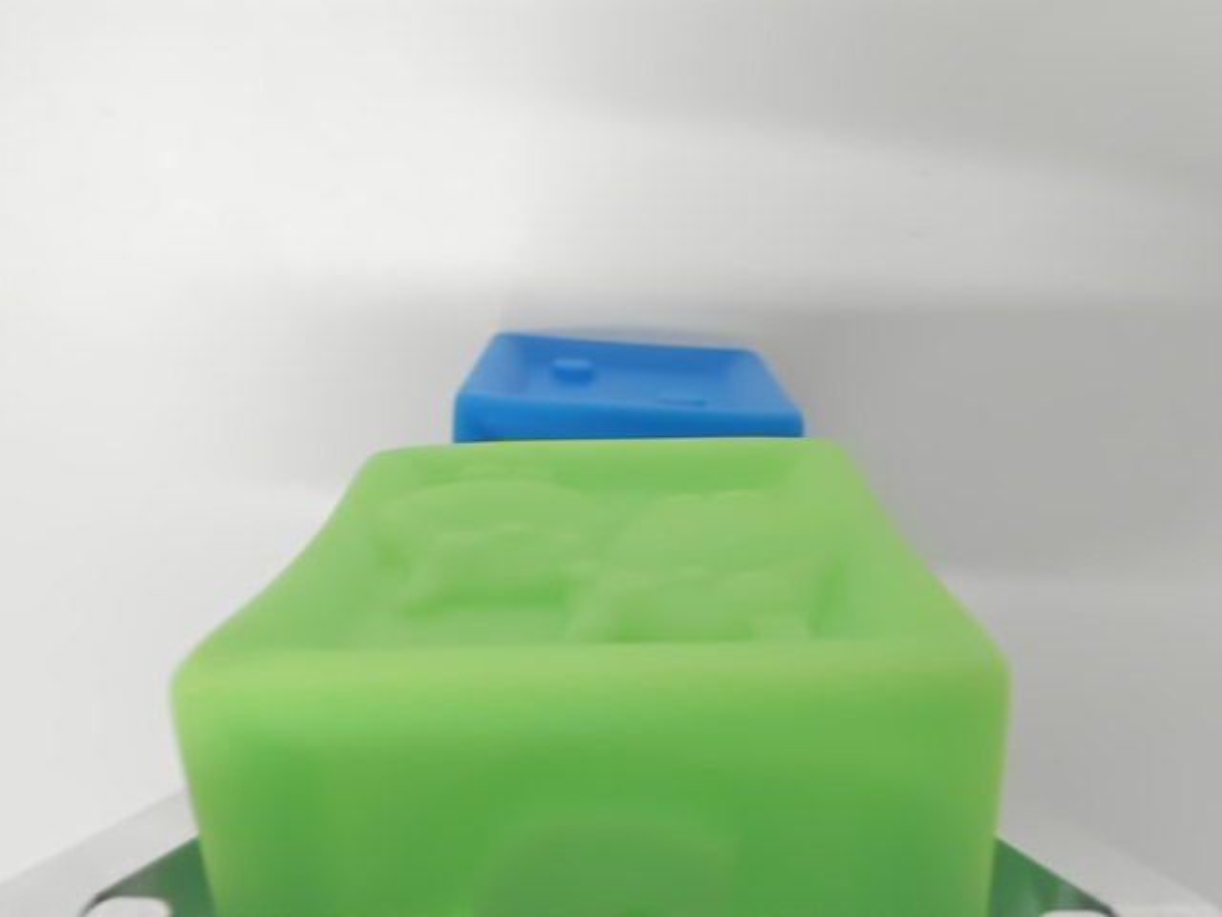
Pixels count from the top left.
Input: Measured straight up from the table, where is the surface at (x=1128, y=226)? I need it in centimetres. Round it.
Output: About 0 cm
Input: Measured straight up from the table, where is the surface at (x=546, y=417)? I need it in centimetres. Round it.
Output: About 5 cm
